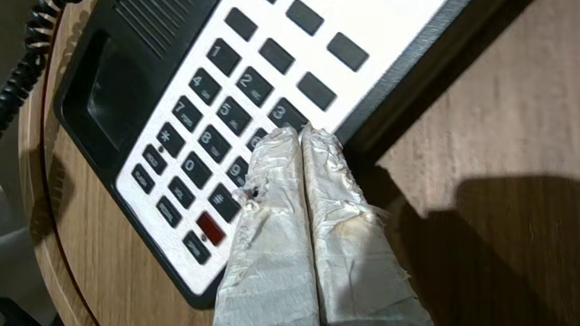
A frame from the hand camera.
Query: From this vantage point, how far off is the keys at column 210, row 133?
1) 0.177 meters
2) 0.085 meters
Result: 1
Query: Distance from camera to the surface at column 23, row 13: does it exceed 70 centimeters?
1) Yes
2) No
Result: 2
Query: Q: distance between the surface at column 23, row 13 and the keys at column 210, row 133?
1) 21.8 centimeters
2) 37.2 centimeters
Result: 2
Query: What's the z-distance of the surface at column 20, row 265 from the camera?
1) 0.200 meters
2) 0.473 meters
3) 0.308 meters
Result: 2
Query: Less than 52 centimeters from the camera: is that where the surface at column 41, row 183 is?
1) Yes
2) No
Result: 1
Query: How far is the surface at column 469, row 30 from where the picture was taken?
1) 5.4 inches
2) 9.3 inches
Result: 1
